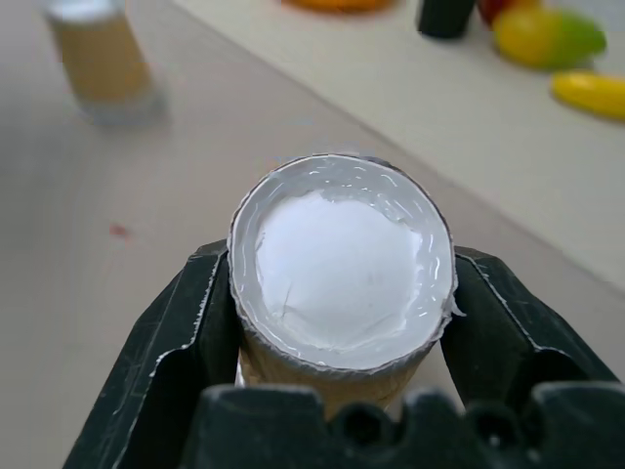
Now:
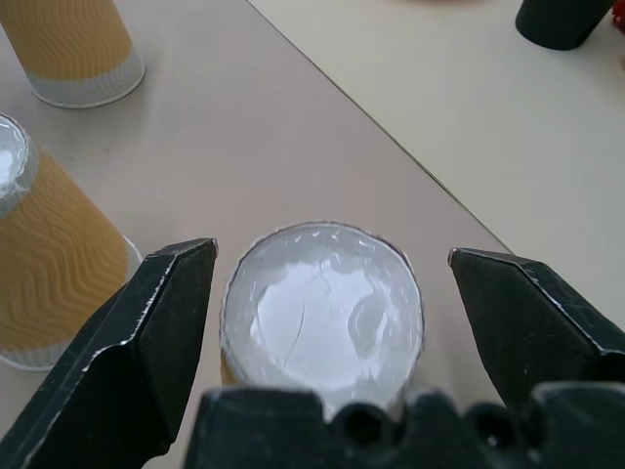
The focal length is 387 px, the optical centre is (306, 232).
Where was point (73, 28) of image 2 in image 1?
[117, 63]
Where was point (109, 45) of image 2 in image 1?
[137, 72]
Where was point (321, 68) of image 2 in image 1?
[283, 72]
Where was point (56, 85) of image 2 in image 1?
[102, 105]
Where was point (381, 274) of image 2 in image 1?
moved
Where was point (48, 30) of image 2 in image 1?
[102, 66]
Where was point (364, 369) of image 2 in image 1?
moved
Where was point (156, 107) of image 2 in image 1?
[171, 114]
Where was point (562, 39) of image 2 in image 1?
[449, 29]
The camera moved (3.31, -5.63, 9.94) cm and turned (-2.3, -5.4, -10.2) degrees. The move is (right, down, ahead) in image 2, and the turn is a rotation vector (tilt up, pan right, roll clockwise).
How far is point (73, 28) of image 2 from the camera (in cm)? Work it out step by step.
Same point in image 1: (117, 63)
Lens distortion: small
With the camera's turn undone = (117, 63) rotated by (2.3, 5.4, 10.2) degrees = (190, 24)
Parallax in x = 190 − 73 = 117 px
Pixels from centre = 190 − 306 = -116 px
Depth = (focal length × move right − pixels from centre × move ahead) ÷ parallax = (387 × 3.31 − (-116) × 9.94) ÷ 117 = (1280.97 − (-1153.04)) ÷ 117 = 2434.01 ÷ 117 = 20.8 cm
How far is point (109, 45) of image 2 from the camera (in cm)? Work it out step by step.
Same point in image 1: (137, 72)
Lens distortion: small
With the camera's turn undone = (137, 72) rotated by (2.3, 5.4, 10.2) degrees = (207, 35)
Parallax in x = 207 − 109 = 98 px
Pixels from centre = 207 − 306 = -99 px
Depth = (focal length × move right − pixels from centre × move ahead) ÷ parallax = (387 × 3.31 − (-99) × 9.94) ÷ 98 = (1280.97 − (-984.06)) ÷ 98 = 2265.03 ÷ 98 = 23.1 cm
